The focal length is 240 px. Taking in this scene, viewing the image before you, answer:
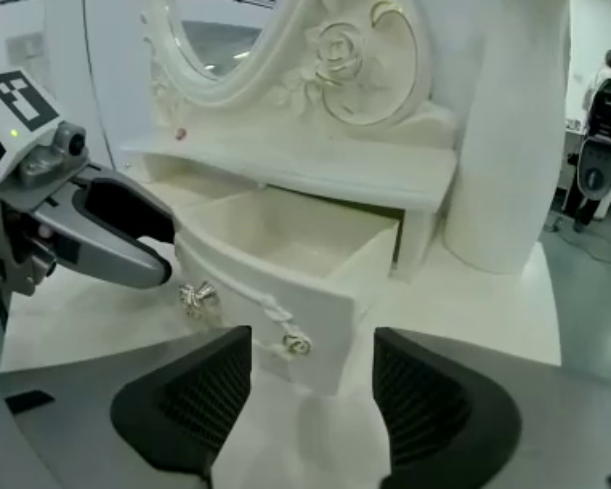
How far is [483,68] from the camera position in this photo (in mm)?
147

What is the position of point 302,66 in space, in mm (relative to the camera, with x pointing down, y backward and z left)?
(-218, -251, 5)

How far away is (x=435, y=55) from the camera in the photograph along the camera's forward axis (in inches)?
7.46

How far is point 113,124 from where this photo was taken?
1186 mm

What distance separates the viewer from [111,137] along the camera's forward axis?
4.052 feet

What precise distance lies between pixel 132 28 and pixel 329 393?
1.78 metres

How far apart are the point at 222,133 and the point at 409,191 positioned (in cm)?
37.5

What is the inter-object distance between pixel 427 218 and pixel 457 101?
150mm

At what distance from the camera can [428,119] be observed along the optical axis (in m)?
0.20

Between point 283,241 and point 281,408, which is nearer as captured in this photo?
point 281,408

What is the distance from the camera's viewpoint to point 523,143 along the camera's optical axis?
0.449ft

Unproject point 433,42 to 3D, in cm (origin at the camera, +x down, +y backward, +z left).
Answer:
(-20.9, -18.3, -13.6)

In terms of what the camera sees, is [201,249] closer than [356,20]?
Yes

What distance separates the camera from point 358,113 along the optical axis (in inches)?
9.56

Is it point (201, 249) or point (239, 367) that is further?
point (201, 249)

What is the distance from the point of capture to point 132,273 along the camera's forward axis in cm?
14.6

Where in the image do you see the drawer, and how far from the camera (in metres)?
(283, 249), 0.248 metres

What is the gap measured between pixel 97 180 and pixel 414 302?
0.28 metres
